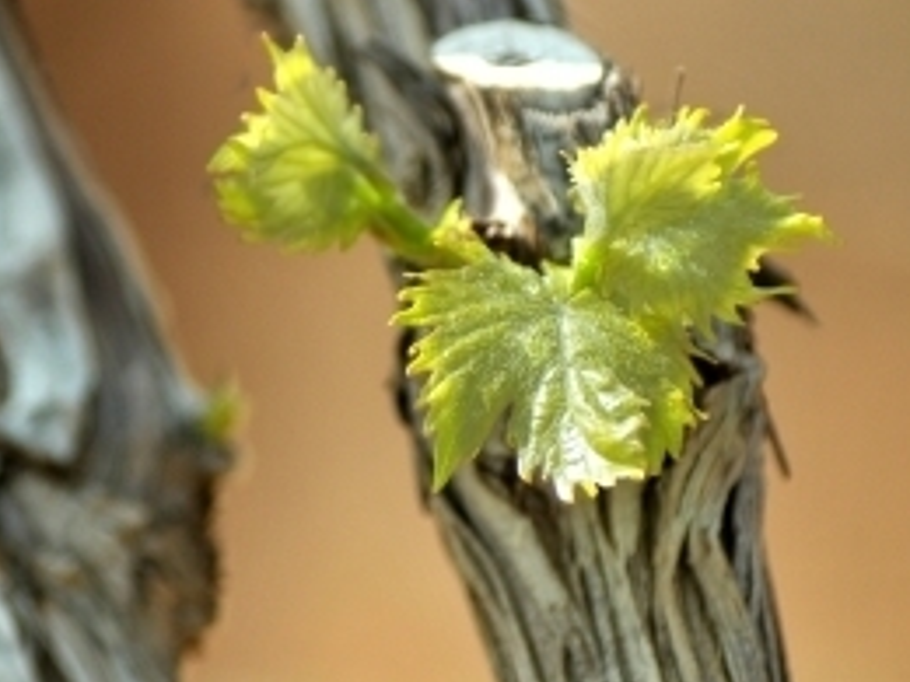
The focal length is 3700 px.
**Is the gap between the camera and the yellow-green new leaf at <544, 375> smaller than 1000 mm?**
Yes

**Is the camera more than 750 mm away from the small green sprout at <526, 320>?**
No

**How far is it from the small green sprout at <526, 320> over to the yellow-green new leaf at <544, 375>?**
8 mm

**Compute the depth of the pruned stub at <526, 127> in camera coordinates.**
470 mm

